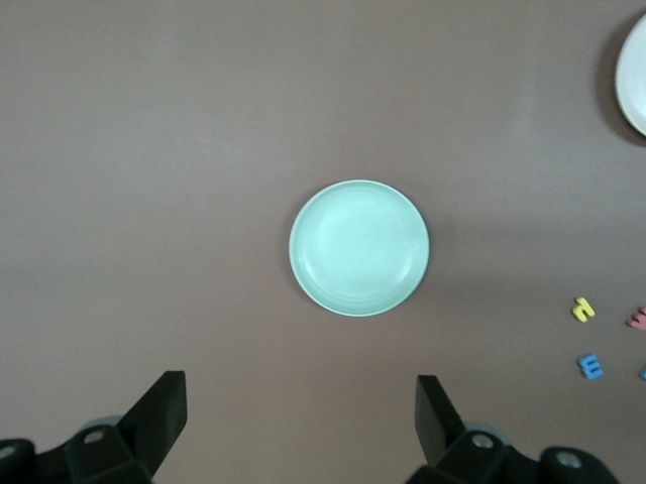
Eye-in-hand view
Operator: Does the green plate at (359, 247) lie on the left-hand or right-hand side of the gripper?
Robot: right
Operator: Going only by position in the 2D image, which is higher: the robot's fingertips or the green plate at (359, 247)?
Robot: the green plate at (359, 247)
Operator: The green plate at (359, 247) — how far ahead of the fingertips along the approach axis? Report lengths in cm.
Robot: ~42.3 centimetres
